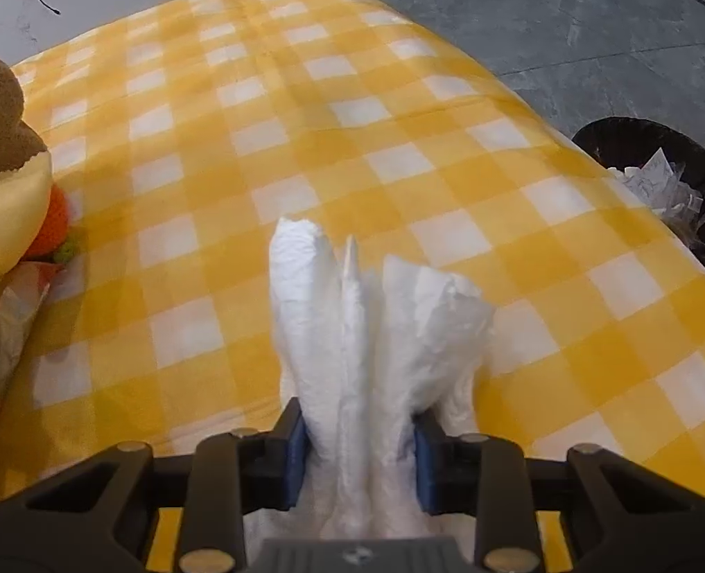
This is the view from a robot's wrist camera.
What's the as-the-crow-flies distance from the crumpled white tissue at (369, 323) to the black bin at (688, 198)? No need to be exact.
I'd say 0.55 metres.
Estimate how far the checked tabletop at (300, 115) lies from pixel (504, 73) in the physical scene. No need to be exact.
I get 0.85 metres.
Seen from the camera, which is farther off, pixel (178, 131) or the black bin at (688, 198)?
Looks like the black bin at (688, 198).
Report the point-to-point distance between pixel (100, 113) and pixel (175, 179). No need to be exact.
Best guess: 0.11 metres.
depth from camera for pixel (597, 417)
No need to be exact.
It's 0.17 metres away.
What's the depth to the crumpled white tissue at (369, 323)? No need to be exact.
Maybe 0.12 metres.
